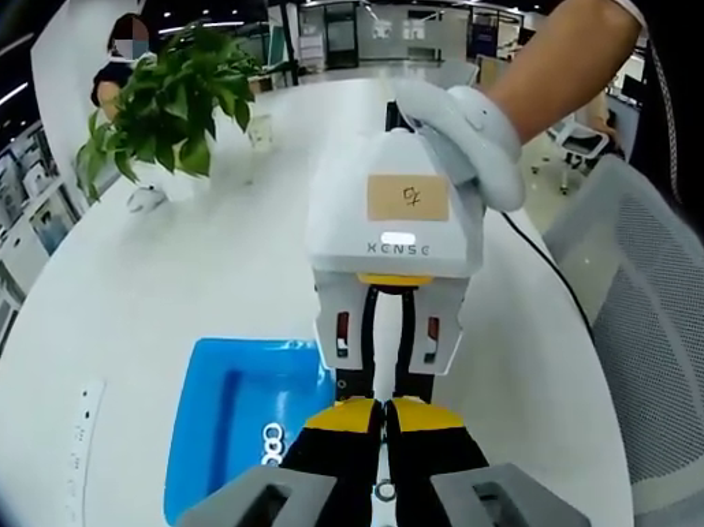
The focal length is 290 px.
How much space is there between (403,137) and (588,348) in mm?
290

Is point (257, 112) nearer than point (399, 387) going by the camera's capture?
No

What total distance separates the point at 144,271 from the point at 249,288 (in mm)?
223

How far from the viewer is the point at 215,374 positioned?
0.754 ft

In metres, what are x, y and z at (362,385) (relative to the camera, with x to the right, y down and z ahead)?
(0.005, 0.072, 0.158)

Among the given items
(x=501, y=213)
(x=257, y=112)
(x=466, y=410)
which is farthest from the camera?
(x=257, y=112)

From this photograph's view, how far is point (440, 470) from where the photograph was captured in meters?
0.06

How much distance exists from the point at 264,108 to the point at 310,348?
1135 millimetres

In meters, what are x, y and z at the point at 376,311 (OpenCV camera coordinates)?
(0.025, 0.049, 0.290)

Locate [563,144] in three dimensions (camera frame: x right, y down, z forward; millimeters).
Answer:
(1441, -850, 1474)

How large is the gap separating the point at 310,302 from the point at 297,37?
6.28m

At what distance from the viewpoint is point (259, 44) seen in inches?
157.29

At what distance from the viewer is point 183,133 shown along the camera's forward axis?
390 millimetres

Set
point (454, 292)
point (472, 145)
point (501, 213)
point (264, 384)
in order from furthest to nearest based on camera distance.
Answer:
point (501, 213), point (264, 384), point (454, 292), point (472, 145)

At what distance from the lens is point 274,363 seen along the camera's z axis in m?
0.23

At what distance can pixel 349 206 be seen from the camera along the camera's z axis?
0.10 meters

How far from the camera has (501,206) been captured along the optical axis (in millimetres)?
99

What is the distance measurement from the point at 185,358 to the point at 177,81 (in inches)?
15.26

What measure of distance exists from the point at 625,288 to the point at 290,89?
1.59 metres

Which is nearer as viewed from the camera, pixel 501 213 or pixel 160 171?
pixel 501 213

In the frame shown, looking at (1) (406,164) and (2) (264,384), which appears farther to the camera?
(2) (264,384)

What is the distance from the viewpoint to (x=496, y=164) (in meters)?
0.09

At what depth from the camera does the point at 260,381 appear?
0.24m
